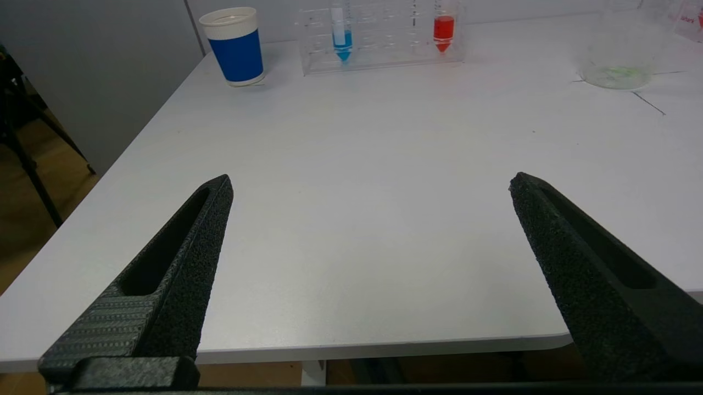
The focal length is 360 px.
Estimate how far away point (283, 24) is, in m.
0.652
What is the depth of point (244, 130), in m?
0.419
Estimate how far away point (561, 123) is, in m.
0.363
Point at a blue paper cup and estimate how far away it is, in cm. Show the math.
Location: (230, 25)
Endpoints: (213, 50), (260, 44)
Span in the image = sqrt((260 - 213)**2 + (50 - 44)**2) = 47 px
Physical span ~ 6.4 cm
Depth = focal length * physical span / span in the image = 360 * 6.4 / 47 = 49.0 cm
